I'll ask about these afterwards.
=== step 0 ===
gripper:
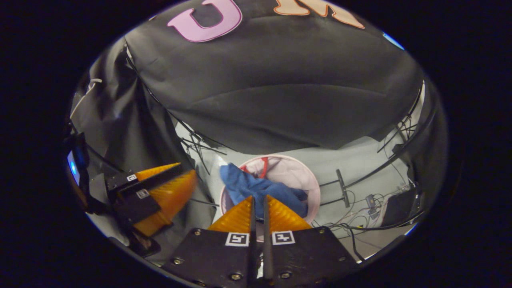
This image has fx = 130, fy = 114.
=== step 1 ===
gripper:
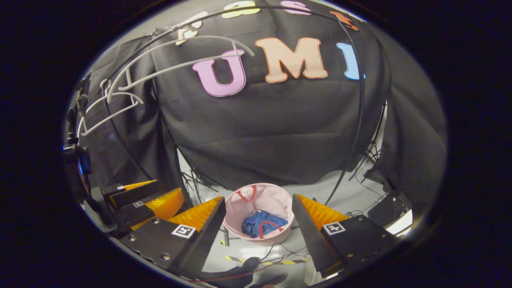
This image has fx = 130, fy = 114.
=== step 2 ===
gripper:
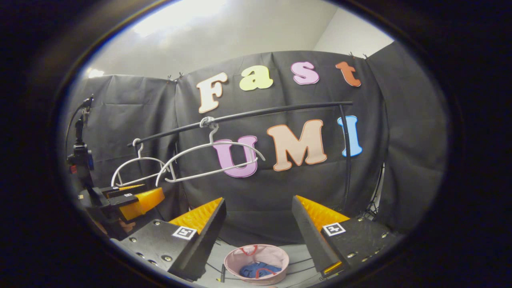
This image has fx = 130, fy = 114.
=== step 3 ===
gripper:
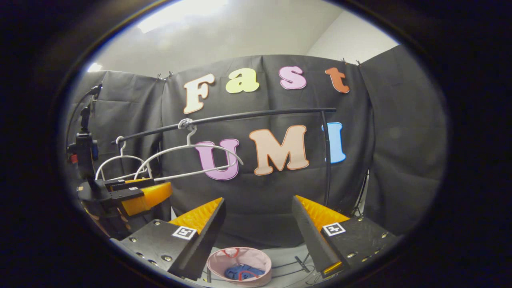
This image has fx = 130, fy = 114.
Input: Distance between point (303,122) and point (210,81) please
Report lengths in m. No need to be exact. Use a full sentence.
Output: The direct distance between point (303,122) and point (210,81) works out to 0.76 m.
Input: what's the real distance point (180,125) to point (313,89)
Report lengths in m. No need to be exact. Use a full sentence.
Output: The segment joining point (180,125) and point (313,89) has a length of 0.87 m.
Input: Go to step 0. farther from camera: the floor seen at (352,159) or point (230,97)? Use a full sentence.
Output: Comparing the floor seen at (352,159) with point (230,97), the object at greater depth is the floor seen at (352,159).
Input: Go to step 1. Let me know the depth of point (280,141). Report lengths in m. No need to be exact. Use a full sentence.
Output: Point (280,141) has a depth from the camera of 0.78 m.
